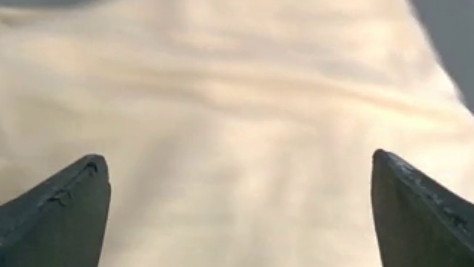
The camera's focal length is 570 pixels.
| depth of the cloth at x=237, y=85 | 25.7 centimeters |
